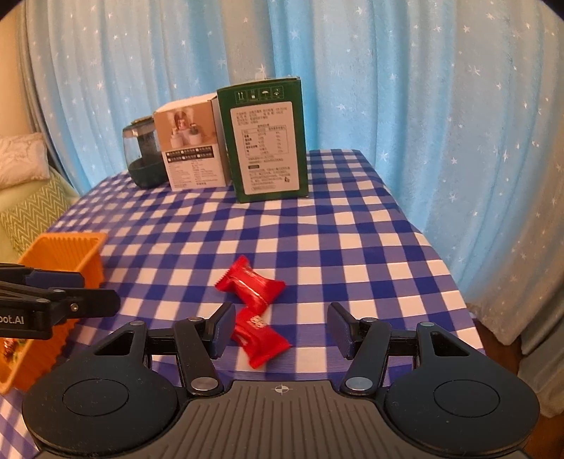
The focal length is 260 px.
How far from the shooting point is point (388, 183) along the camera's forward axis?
732 millimetres

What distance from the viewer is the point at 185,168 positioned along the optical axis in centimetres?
50.6

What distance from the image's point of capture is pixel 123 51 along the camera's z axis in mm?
624

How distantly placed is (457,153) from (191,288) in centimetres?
70.1

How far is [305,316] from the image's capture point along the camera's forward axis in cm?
26.6

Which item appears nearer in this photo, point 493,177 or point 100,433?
point 100,433

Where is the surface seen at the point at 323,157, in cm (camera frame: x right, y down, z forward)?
(10.1, -21.0, 60.9)

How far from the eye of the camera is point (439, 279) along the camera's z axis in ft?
0.910

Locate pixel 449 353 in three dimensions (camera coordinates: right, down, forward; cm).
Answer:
(5.5, 3.6, 6.8)

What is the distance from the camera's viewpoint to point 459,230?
0.679 m

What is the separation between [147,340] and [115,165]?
1.163 metres

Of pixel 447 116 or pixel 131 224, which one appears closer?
pixel 131 224

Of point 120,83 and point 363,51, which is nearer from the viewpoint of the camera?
point 363,51

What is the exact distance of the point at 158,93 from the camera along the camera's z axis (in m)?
0.703

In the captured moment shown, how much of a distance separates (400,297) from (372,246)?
86mm

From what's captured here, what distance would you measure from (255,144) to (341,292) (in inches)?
10.15

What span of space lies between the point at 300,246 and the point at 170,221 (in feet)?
0.788

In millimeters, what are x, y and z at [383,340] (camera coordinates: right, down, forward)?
(33, 31, 78)

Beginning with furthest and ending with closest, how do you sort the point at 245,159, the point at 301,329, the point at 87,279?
1. the point at 245,159
2. the point at 87,279
3. the point at 301,329

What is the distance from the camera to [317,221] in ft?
1.268

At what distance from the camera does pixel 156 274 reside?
0.334m

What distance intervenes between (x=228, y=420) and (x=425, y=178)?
0.772 metres

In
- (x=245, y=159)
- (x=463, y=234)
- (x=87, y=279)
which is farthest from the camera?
(x=463, y=234)
